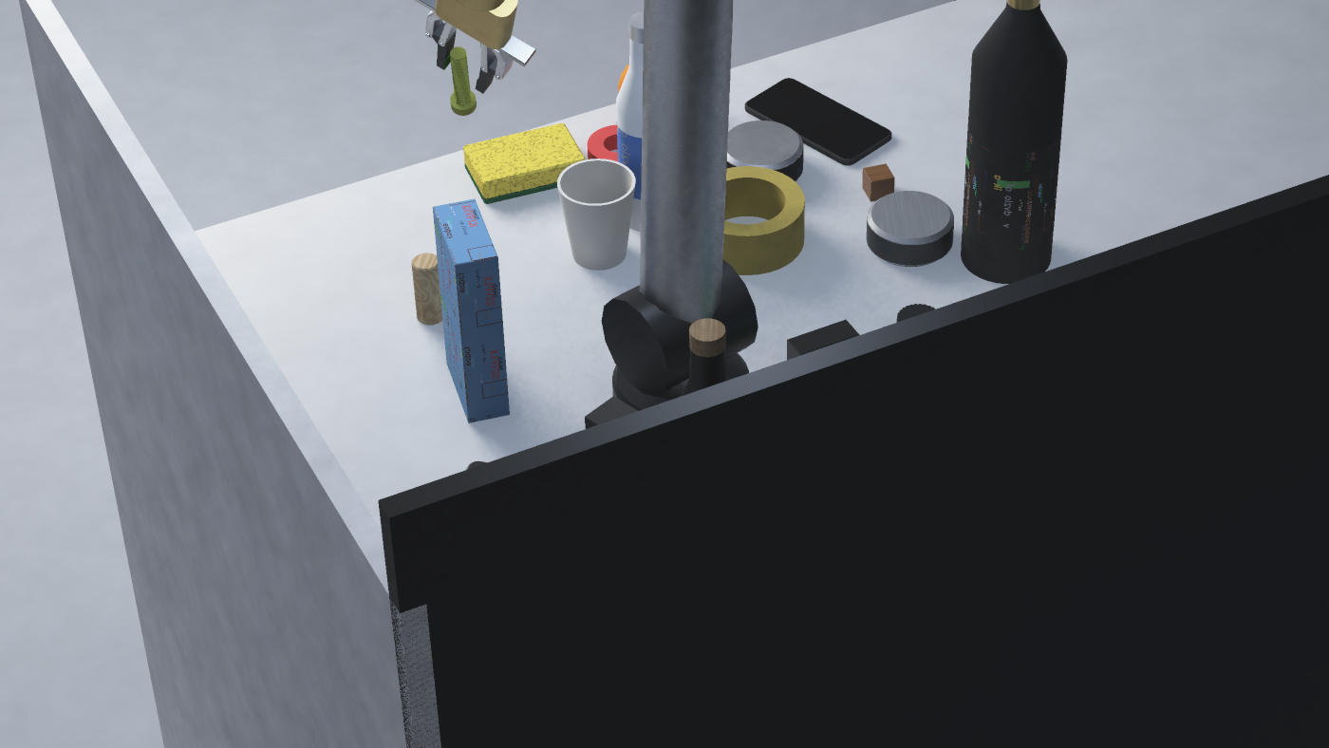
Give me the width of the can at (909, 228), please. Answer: roughly 0.08 meters
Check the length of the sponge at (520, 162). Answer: It's 0.12 meters long.
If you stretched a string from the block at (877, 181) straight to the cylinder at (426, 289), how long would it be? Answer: My estimate is 0.48 meters.
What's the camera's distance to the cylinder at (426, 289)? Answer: About 2.76 meters from the camera.
